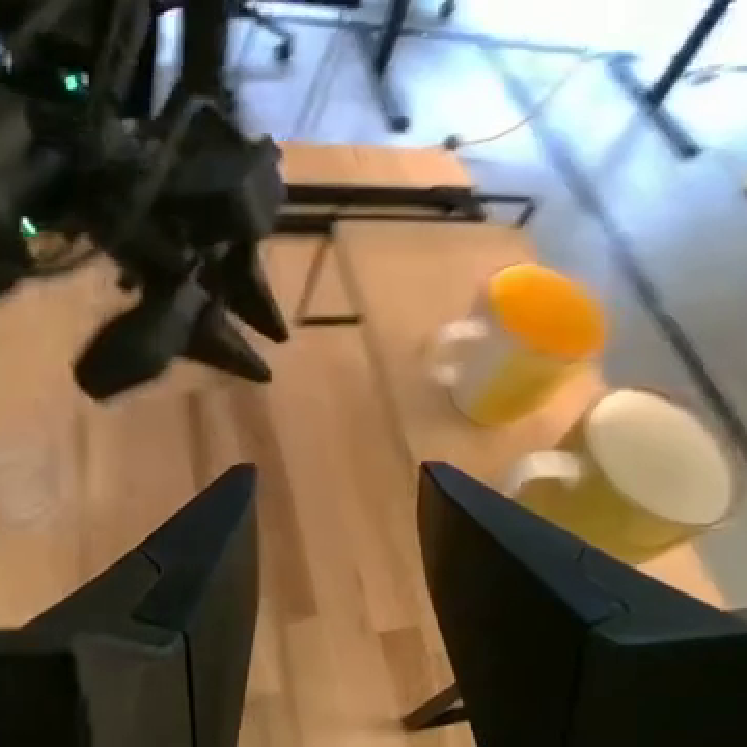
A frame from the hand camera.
When the cup at (509, 351) and the handle at (546, 465) are compared by distance to the fingertips, the closer is the handle.
The lateral shift required before the jaws line up with the mug at (638, 465) is 7 inches right.
Moving straight along its axis, the tool tip reaches the level of the mug at (638, 465) after 9 inches.
